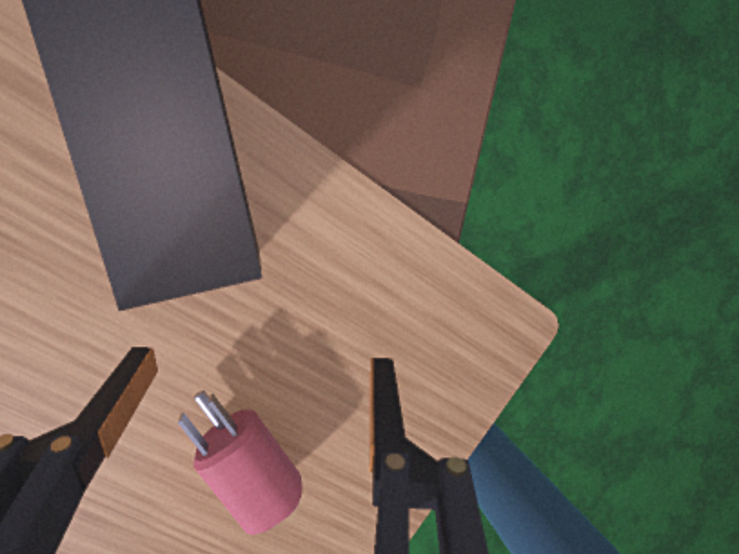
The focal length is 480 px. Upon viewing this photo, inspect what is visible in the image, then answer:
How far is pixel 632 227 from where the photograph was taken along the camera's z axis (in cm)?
117.9

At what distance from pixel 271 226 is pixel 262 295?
0.028m

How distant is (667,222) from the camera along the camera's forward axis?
3.933ft

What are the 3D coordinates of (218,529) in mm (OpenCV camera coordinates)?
(-66, 109, 206)

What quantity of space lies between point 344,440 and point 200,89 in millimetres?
154

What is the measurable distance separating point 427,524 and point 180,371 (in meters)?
1.205

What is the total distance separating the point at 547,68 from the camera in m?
1.041

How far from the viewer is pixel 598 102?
1.087 metres

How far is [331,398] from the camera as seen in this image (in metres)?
0.205

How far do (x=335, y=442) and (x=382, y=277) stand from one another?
0.076m

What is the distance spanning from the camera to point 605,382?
1.258m

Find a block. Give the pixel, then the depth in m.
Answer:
(137, 98), 0.120 m

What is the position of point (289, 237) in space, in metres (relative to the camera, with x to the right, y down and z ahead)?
(-0.032, -0.016, 0.186)

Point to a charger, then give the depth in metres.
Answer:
(244, 465), 0.173 metres

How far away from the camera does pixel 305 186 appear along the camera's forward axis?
0.602 ft

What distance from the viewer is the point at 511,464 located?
605 mm
